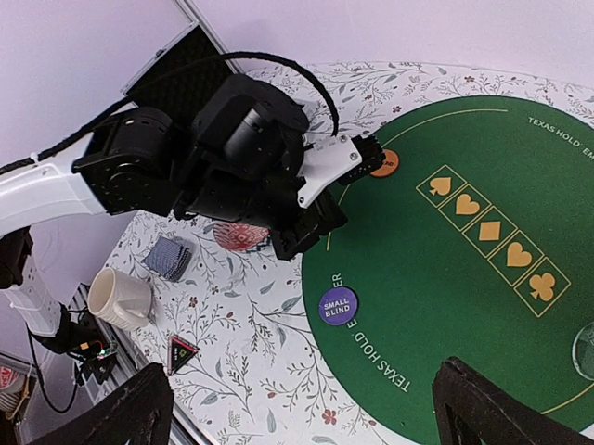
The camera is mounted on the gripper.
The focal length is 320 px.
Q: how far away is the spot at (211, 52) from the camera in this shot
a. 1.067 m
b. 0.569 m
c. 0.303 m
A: b.
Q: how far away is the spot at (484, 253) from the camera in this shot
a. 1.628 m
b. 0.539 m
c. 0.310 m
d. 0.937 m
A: c.
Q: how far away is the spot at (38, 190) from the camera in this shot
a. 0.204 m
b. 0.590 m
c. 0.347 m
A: a.
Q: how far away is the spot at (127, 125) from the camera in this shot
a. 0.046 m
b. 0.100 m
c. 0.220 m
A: c.
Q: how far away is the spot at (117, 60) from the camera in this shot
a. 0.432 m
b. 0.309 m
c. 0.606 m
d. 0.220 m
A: c.
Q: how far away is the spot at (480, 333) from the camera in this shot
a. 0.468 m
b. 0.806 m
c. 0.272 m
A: c.
